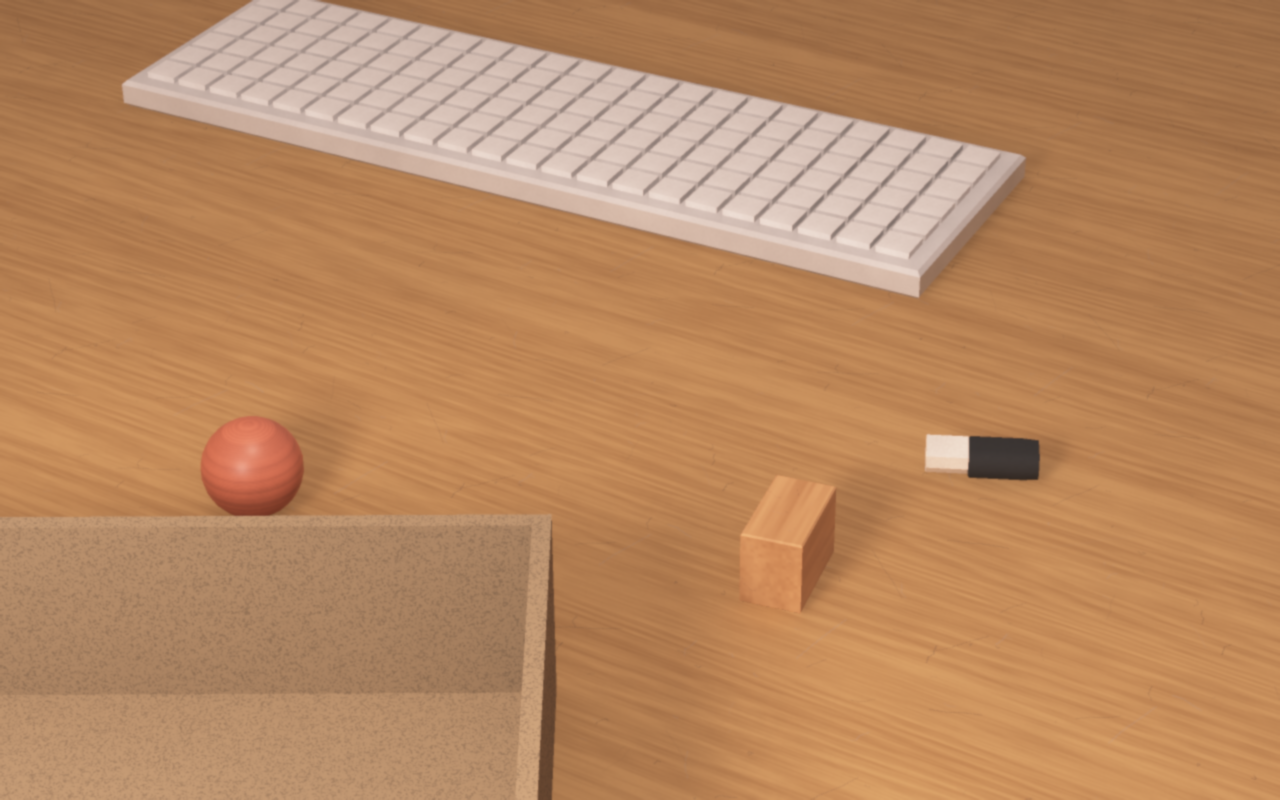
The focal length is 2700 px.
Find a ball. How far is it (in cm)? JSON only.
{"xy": [252, 467], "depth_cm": 103.1}
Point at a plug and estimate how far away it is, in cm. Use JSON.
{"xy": [983, 456], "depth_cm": 106.9}
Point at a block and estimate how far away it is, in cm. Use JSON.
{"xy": [787, 544], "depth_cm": 98.6}
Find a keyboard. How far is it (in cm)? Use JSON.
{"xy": [590, 139], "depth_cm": 129.5}
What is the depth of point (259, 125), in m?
1.331
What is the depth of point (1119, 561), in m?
1.028
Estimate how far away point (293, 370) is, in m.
1.150
